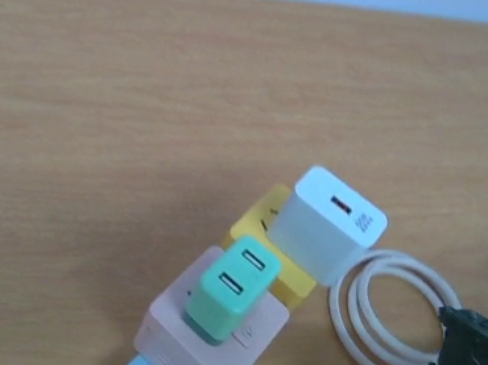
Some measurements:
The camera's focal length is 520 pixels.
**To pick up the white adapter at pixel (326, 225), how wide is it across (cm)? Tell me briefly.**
About 4.8cm, judging by the image.

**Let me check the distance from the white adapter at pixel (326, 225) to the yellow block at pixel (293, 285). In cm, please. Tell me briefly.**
They're about 4.7cm apart.

